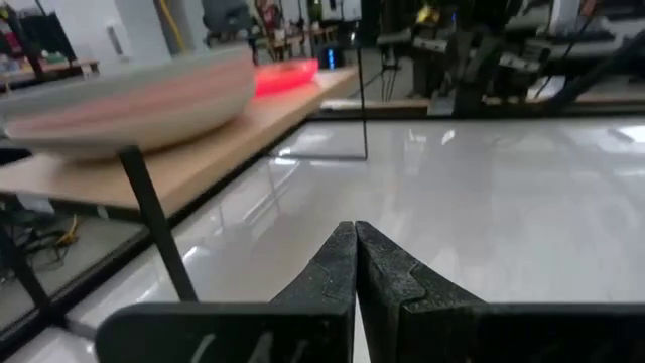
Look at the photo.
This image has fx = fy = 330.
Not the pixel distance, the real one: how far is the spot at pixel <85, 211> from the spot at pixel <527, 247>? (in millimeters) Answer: 366 mm or so.
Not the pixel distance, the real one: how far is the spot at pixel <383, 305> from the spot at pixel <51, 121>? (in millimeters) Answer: 231 mm or so.
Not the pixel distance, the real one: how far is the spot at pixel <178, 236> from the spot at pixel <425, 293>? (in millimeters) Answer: 428 mm or so.
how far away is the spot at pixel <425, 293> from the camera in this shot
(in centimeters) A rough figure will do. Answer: Close to 6 cm.
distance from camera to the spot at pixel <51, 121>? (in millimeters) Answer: Roughly 199 mm from the viewpoint.
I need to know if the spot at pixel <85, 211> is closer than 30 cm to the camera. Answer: Yes
